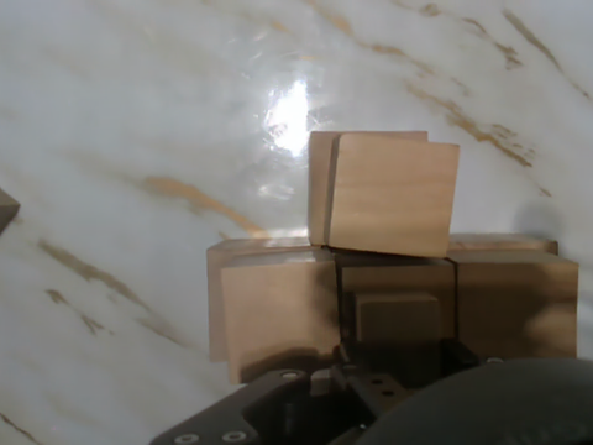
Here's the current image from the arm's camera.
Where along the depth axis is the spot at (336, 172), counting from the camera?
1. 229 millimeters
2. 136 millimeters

1. 229 millimeters

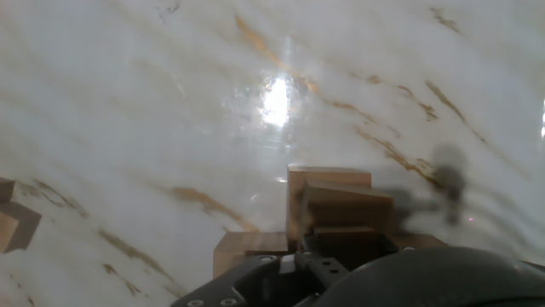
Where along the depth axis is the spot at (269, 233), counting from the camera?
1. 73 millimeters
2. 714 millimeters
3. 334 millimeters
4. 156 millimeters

3. 334 millimeters

